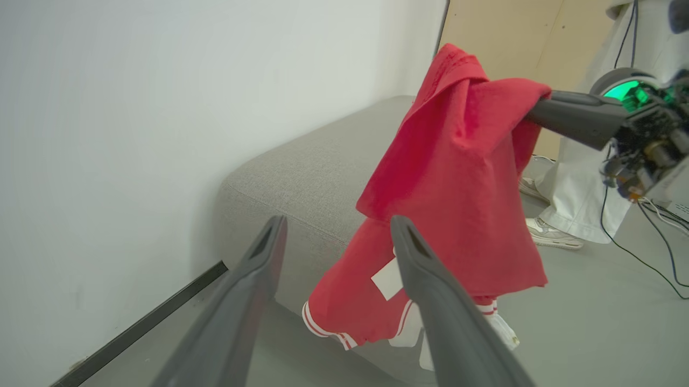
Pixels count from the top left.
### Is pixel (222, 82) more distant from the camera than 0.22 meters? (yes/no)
yes

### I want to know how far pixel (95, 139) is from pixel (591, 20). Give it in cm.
Looks like 171.2 centimeters.

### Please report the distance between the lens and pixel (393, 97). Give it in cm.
About 119.0 centimeters.

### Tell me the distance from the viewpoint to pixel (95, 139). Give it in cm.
Roughly 37.0 centimeters from the viewpoint.

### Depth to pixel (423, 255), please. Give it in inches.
3.4 inches, roughly.

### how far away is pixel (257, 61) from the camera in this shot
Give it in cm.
It's roughly 54.8 centimeters from the lens.

